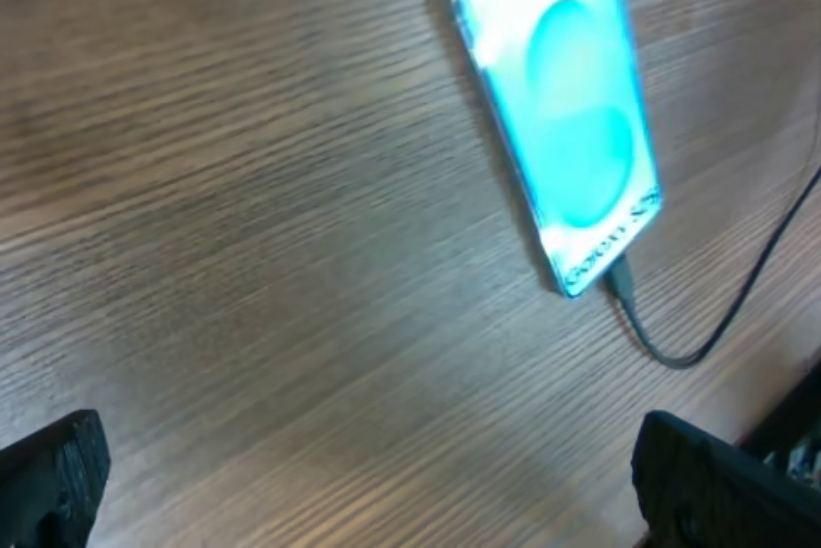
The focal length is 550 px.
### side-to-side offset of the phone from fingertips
2.1 inches right

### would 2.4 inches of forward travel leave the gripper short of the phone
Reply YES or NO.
YES

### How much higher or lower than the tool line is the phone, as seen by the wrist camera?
2.5 inches up

